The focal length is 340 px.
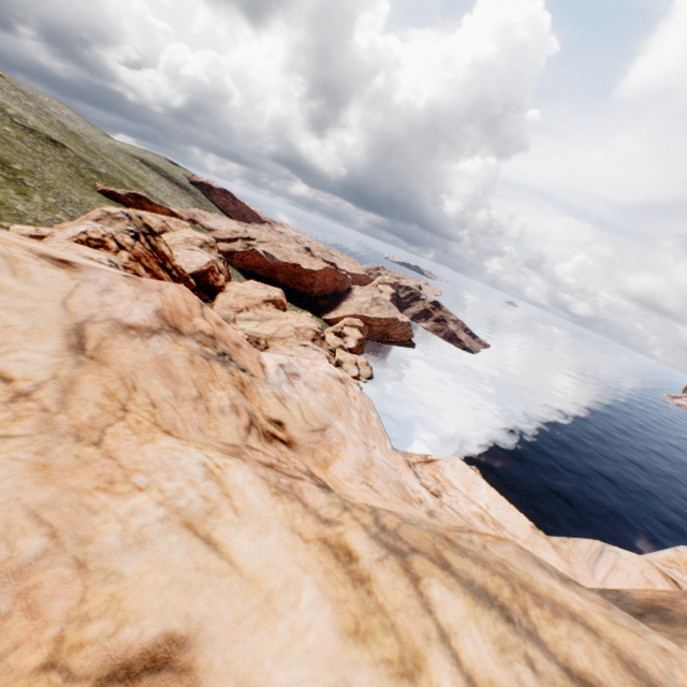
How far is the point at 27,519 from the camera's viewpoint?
12.5 ft

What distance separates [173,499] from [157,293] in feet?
19.8

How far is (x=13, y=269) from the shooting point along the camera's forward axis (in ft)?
21.1

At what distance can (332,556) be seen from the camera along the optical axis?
203 inches

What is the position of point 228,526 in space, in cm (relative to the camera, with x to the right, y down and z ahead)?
(-165, 261, 491)

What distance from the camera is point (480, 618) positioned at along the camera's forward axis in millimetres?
4602

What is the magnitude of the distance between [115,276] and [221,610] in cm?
748

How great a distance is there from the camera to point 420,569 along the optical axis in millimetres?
5195

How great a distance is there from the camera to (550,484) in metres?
55.1

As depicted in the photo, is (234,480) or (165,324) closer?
(234,480)

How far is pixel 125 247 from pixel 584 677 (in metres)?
47.7

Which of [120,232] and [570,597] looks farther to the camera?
[120,232]

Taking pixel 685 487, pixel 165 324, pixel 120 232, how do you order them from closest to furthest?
1. pixel 165 324
2. pixel 120 232
3. pixel 685 487

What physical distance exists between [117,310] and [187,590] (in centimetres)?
586

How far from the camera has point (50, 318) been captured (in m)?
6.22

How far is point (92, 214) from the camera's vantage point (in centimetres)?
4128

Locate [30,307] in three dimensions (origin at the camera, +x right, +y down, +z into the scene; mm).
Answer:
(-5565, -640, 6109)

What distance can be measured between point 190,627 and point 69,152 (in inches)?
3354

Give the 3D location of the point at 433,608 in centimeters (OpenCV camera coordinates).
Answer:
(121, 357, 463)

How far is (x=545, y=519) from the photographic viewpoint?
46500mm

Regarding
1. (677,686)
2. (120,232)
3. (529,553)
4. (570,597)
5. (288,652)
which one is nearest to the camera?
(288,652)

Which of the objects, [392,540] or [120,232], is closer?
[392,540]

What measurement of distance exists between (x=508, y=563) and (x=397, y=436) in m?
46.9
